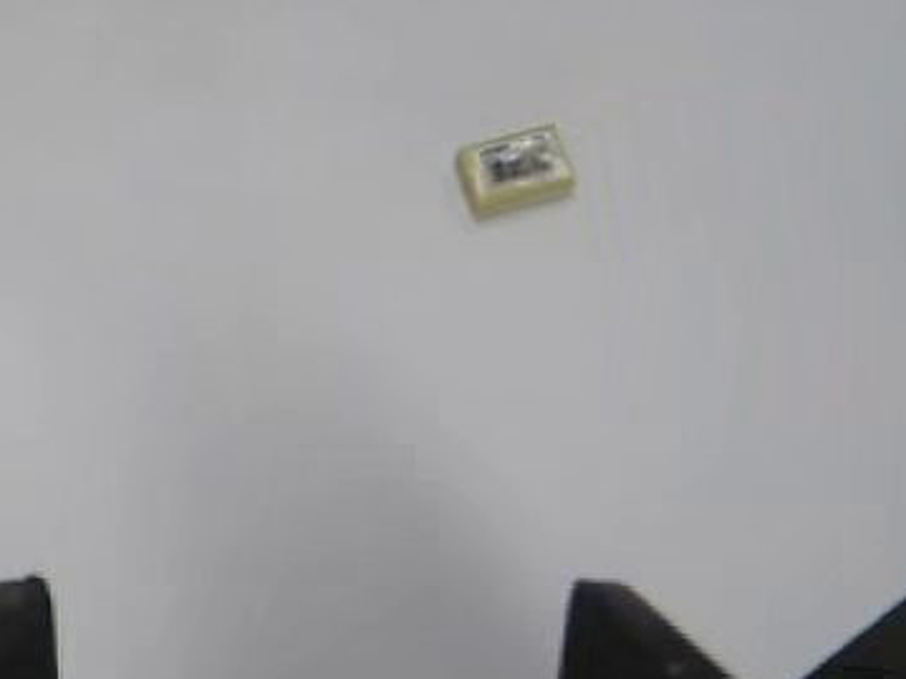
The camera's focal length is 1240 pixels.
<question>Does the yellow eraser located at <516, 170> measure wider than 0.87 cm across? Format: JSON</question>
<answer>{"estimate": true}</answer>
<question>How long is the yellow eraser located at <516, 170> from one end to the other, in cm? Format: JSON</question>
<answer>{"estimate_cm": 3.4}</answer>
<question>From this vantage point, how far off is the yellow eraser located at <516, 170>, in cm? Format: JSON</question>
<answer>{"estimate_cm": 37.9}</answer>
